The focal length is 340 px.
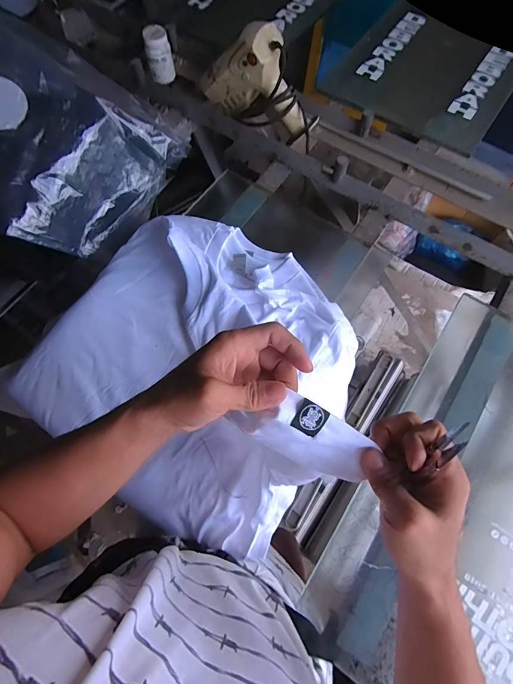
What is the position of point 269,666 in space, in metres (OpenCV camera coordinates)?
(0.011, 0.278, 0.290)

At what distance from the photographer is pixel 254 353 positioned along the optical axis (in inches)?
10.98

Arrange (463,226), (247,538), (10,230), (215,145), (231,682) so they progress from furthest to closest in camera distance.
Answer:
(215,145), (463,226), (10,230), (247,538), (231,682)

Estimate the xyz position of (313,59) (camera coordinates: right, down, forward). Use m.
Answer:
(0.333, -1.651, 1.981)

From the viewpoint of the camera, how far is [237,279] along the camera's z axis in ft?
2.030

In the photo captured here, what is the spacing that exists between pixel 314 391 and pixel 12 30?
0.889 metres

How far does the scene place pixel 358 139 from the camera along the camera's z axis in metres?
0.781

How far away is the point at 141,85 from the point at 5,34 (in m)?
0.298

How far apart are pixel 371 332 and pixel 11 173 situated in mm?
1027

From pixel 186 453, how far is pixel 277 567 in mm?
228

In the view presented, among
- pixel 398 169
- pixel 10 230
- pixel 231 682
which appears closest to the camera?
pixel 231 682

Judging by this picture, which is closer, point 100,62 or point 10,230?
point 10,230

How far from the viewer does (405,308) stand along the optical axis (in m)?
1.038

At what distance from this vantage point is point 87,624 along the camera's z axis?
0.711ft

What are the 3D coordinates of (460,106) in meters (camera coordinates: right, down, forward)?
(0.498, -0.574, 0.827)

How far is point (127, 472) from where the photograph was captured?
1.069ft

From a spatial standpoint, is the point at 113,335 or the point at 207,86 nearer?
the point at 113,335

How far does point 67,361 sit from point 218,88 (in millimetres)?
701

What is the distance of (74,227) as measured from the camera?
2.184 ft

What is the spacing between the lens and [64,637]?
198 millimetres

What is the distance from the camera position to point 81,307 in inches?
23.97

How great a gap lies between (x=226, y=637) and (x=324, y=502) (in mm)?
654
